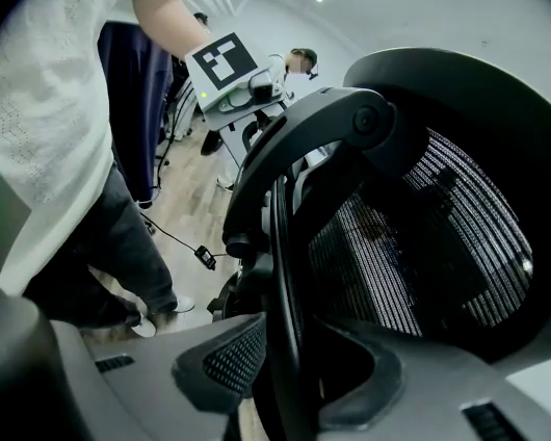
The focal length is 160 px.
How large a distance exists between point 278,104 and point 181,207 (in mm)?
1229

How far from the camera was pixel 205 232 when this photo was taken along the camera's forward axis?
1.131 meters

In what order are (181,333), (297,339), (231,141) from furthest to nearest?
1. (231,141)
2. (297,339)
3. (181,333)

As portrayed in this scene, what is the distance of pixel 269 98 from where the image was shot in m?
0.164

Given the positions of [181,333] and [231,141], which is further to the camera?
[231,141]

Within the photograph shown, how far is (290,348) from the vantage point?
79 millimetres

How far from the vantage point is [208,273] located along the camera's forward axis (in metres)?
0.959

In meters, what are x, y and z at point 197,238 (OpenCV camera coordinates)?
(-0.562, 0.123, 1.070)

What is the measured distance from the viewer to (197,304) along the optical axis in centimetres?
80.5

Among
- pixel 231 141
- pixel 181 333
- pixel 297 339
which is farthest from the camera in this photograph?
pixel 231 141

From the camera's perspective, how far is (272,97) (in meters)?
0.164

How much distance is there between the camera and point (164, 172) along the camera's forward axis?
1.274 metres

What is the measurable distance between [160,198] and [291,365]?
55.30 inches

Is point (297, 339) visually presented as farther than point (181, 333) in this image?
Yes

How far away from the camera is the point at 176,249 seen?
0.947 metres

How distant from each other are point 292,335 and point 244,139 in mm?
212

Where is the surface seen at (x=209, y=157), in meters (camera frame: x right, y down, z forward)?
(-0.764, -0.726, 1.715)

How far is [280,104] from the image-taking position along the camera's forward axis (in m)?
0.176

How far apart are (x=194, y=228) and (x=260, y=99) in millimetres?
1126

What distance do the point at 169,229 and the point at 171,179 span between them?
0.528 m

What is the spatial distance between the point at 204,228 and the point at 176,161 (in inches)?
32.98

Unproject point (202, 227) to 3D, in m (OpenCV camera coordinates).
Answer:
(-0.554, 0.046, 1.146)

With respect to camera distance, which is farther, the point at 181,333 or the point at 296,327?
the point at 296,327
